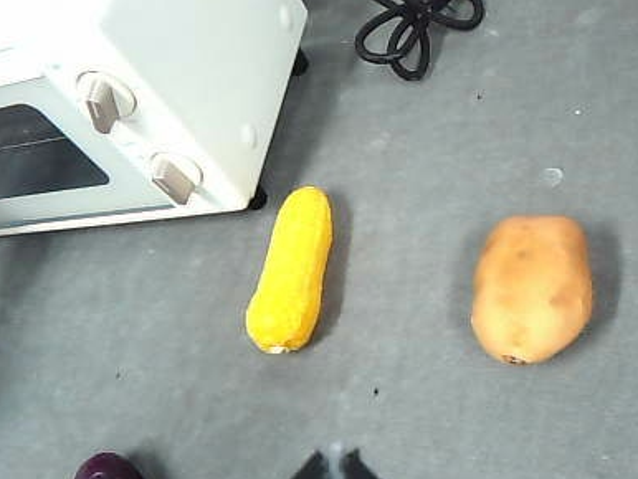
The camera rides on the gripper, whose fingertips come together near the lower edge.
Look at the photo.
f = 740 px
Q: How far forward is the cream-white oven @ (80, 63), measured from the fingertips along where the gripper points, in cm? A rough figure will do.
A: ~35 centimeters
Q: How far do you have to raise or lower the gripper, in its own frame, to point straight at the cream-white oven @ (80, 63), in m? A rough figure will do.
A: up 0.06 meters
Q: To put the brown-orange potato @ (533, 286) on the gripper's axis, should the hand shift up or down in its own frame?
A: down
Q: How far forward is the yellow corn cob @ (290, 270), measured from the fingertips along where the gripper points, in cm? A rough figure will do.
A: ~36 centimeters
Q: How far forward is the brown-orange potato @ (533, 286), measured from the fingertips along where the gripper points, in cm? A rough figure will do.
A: ~26 centimeters
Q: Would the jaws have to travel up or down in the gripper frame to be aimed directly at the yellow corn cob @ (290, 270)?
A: down
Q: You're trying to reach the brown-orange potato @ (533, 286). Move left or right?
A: right
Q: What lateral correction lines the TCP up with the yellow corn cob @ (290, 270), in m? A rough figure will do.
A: left 0.03 meters
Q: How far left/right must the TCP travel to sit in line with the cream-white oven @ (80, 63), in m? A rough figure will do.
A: left 0.15 meters
